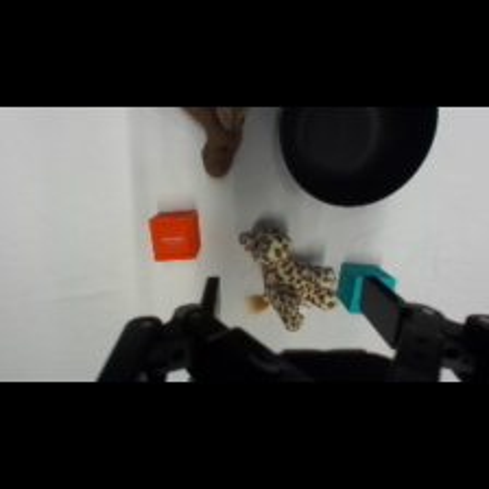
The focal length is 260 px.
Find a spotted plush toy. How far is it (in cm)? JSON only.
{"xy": [287, 276], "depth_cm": 35.6}
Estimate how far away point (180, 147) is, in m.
0.35
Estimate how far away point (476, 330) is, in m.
0.10
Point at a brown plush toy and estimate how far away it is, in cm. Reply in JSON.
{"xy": [221, 136], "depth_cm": 31.1}
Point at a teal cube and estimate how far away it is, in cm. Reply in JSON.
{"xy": [354, 284], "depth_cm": 35.9}
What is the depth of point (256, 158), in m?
0.36
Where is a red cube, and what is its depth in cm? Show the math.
Position in the image: (175, 234)
Edge pixels: (172, 213), (177, 259)
Size in pixels = sqrt((177 - 172)^2 + (259 - 213)^2) = 46 px
Physical size: about 5.9 cm
Distance from the camera = focal length * physical size / size in pixels = 260 * 5.9 / 46 = 33.3 cm
